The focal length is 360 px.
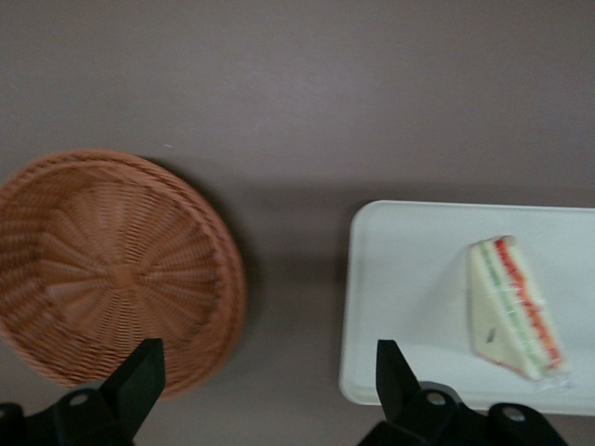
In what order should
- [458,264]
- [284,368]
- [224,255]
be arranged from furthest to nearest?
[284,368]
[458,264]
[224,255]

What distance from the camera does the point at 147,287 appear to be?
0.428 meters

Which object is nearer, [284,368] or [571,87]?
[571,87]

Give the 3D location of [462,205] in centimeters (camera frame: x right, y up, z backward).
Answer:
(18.3, 2.5, -40.5)

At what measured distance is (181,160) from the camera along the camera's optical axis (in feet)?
1.317

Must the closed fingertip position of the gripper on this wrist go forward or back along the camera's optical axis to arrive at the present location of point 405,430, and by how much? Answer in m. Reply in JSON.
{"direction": "back", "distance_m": 0.079}

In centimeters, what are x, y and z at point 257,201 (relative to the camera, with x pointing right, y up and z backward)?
(-4.9, 3.0, -41.0)

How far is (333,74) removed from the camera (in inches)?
14.83

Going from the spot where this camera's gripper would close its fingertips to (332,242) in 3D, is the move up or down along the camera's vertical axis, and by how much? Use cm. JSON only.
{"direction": "up", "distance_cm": 3.6}

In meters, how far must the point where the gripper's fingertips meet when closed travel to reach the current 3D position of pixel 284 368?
0.325

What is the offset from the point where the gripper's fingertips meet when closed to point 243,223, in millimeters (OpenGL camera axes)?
(-54, 57, -253)

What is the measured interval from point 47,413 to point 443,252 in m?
0.397

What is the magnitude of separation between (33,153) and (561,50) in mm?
578

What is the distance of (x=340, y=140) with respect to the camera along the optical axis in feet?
1.288

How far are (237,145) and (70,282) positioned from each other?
0.858 ft

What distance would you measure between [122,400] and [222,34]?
0.362m

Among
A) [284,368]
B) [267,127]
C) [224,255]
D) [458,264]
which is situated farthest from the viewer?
[284,368]

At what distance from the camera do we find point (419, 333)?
445mm

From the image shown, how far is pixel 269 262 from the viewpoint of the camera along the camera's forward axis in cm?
42.8

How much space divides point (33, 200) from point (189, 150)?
17.1 centimetres

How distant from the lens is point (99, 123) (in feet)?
1.295

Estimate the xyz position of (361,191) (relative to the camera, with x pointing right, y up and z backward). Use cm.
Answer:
(6.9, 4.0, -40.5)

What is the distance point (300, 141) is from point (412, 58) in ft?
0.469

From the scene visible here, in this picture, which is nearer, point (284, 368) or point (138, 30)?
point (138, 30)

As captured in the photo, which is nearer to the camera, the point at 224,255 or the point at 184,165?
the point at 224,255

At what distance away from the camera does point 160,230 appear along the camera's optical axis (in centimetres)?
40.9

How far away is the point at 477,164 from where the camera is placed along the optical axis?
39.5cm
